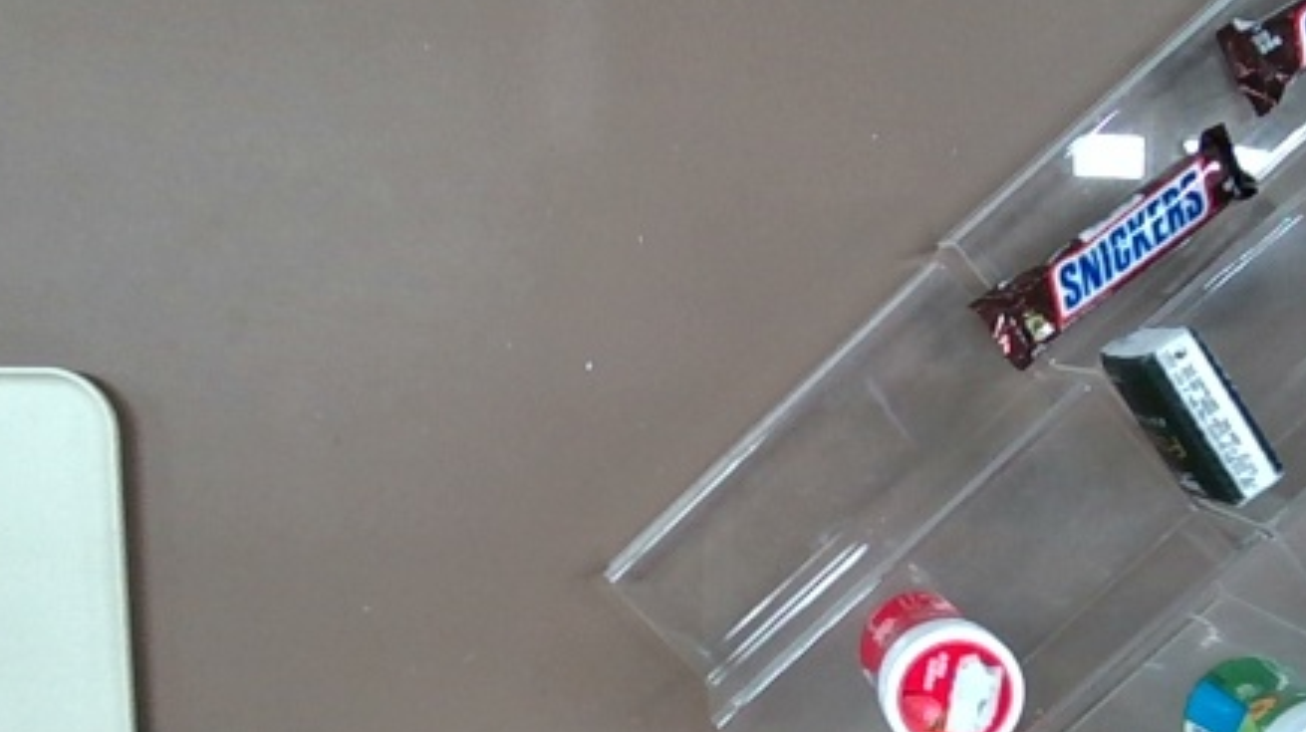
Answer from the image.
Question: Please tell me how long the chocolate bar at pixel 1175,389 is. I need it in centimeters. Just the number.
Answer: 7.7

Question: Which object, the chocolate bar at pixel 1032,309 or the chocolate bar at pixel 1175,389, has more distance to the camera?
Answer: chocolate bar at pixel 1032,309

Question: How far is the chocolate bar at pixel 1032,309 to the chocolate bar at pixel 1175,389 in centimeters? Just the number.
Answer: 8.9

